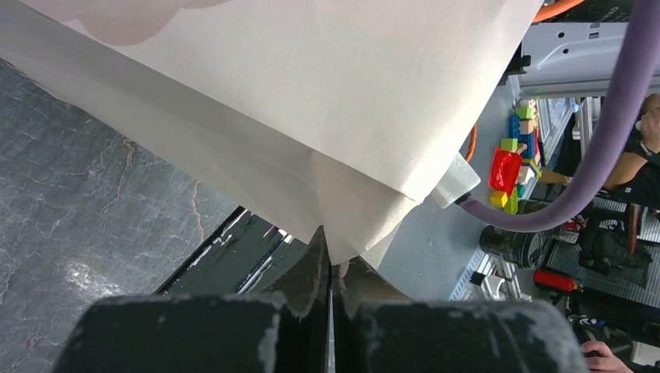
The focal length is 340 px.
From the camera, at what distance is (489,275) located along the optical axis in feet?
2.480

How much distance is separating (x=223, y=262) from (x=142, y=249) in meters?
0.077

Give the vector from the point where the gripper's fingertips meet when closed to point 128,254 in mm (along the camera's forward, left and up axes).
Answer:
(133, 173, -38)

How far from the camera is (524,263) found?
0.658 m

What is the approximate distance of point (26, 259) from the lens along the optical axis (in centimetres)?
23.9

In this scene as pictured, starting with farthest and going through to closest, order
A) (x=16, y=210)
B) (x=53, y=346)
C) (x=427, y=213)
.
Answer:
(x=427, y=213)
(x=53, y=346)
(x=16, y=210)

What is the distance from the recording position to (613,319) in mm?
3310

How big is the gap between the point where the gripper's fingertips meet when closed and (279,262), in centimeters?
25.2

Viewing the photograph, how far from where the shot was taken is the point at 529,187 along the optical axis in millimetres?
882

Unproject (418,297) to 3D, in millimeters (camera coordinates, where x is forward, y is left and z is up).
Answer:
(600, -148, -196)

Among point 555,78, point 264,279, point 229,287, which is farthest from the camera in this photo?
point 555,78

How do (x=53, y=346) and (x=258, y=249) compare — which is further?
(x=258, y=249)

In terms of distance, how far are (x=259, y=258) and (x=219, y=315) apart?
349 mm

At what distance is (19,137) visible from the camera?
228 mm

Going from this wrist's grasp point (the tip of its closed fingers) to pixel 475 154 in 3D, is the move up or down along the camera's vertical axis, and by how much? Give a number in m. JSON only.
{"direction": "up", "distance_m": 0.085}

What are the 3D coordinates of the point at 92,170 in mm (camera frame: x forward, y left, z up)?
(257, 188, 13)

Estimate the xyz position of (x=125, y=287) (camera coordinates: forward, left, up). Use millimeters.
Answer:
(284, 179, -86)

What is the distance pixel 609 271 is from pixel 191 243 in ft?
14.088

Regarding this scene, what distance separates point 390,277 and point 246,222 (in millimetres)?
278

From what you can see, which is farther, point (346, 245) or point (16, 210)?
point (16, 210)

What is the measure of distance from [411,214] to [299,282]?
0.483 m

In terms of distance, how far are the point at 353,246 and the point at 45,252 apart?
0.261 metres

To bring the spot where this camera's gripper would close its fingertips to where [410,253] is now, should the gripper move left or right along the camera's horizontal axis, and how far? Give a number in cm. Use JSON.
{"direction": "right", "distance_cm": 12.8}

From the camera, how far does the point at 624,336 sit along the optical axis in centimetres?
325.7

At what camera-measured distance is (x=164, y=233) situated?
0.300m

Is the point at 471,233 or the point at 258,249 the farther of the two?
the point at 471,233

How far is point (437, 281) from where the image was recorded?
0.640 m
